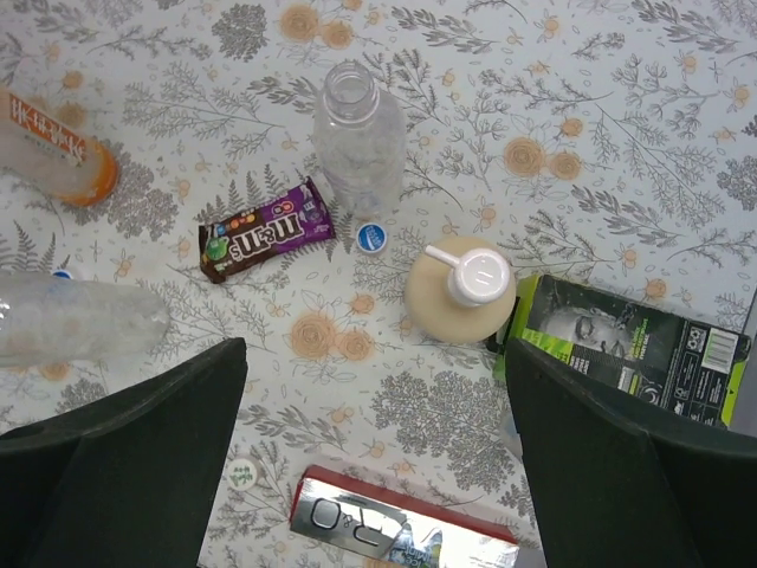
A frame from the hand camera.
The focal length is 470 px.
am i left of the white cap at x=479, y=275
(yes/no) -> Yes.
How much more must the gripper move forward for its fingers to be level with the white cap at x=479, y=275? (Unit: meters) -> 0.085 meters.
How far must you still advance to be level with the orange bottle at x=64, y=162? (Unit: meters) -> 0.244 meters.
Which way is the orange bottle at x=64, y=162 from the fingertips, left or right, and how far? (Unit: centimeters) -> 26.1 centimeters to the left.
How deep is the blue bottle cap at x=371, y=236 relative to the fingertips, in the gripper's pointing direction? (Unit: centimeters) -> 23.2 centimeters.
